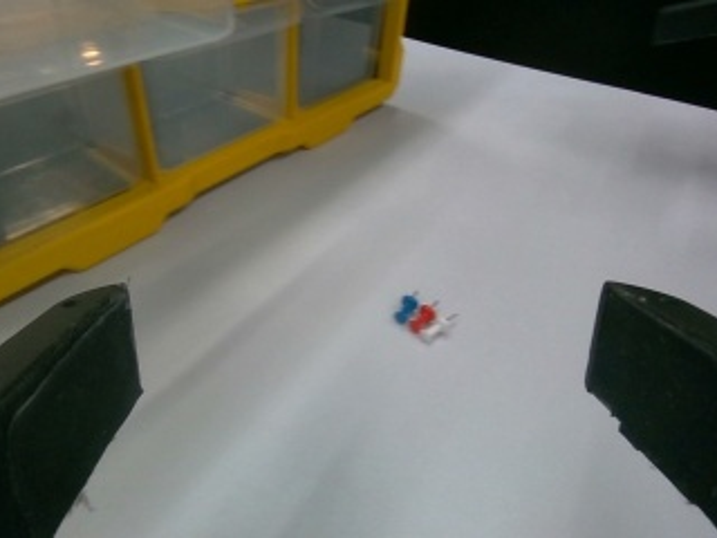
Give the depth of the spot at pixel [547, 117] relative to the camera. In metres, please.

around 0.461 meters

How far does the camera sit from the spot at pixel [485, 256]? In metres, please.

around 0.287 meters

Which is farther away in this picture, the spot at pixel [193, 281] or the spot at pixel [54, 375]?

the spot at pixel [193, 281]

